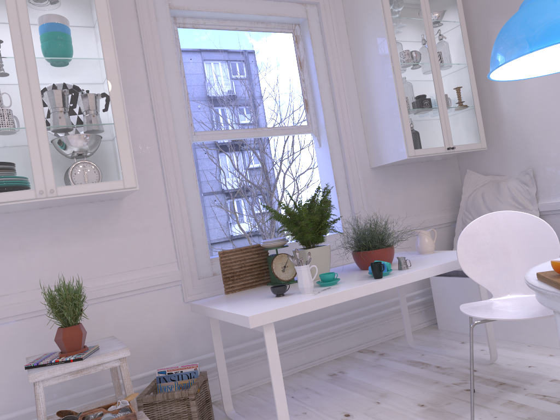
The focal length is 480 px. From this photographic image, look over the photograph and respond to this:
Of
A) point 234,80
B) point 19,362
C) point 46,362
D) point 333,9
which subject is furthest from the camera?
point 333,9

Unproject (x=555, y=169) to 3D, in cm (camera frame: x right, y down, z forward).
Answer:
(191, -28, 336)

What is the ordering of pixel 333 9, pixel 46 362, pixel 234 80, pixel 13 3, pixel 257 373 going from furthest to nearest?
pixel 333 9 > pixel 234 80 > pixel 257 373 > pixel 13 3 > pixel 46 362

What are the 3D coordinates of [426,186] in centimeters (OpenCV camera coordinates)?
(117, -19, 386)

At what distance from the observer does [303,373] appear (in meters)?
3.02

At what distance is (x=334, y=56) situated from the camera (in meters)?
3.53

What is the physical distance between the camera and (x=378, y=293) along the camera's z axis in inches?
139

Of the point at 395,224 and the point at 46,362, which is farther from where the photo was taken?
the point at 395,224

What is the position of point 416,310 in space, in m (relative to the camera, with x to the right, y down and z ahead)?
(1.04, 0.76, 3.68)

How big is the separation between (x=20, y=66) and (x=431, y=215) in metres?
2.98

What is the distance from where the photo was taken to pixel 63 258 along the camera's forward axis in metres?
2.55

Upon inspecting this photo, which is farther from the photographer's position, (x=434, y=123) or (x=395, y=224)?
(x=395, y=224)

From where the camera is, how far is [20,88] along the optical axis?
2.17m

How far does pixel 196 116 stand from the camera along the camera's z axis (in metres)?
3.14

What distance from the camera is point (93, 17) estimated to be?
7.71 feet

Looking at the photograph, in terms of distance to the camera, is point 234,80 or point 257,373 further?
point 234,80

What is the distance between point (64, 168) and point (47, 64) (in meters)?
0.49

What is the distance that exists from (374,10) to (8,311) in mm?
2893

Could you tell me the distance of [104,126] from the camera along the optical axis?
233cm

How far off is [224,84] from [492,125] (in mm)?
2074

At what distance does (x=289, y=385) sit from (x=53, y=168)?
69.3 inches

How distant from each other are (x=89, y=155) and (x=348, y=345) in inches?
82.2

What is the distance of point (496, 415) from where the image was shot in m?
2.07
